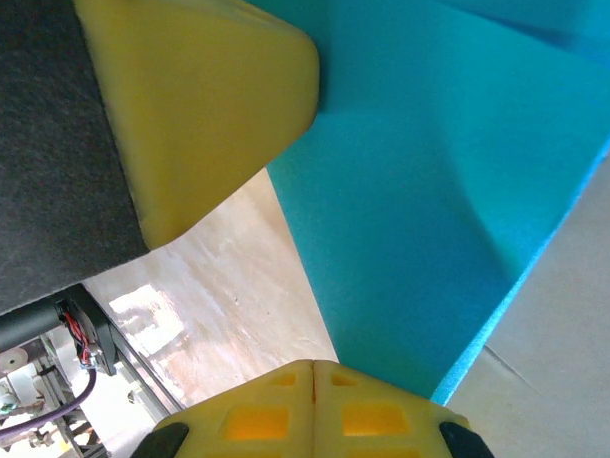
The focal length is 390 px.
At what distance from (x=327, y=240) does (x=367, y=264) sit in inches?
0.45

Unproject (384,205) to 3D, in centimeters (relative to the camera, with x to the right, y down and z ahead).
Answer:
(1.5, -0.4, 7.2)

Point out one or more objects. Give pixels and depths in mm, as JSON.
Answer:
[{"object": "paper", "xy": [439, 188], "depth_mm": 64}]

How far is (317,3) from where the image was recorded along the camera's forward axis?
68 mm

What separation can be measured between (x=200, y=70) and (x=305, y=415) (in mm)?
56

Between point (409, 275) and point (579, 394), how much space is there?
0.032 metres

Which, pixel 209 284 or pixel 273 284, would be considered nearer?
pixel 273 284

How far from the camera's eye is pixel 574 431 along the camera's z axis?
0.207 ft

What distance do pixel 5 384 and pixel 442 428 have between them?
141.0 centimetres

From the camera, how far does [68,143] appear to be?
0.046 meters

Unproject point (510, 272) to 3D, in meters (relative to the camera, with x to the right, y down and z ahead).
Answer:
(0.032, 0.007, 0.061)

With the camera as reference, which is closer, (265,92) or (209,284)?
(265,92)

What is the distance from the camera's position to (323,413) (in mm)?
66

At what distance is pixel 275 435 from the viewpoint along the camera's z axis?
6.8cm

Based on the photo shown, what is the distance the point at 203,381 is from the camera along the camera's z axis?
187mm

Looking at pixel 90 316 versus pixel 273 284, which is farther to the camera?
pixel 90 316

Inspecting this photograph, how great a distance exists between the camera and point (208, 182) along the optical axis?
2.29 inches

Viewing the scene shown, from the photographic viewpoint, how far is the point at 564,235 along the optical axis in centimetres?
5.4
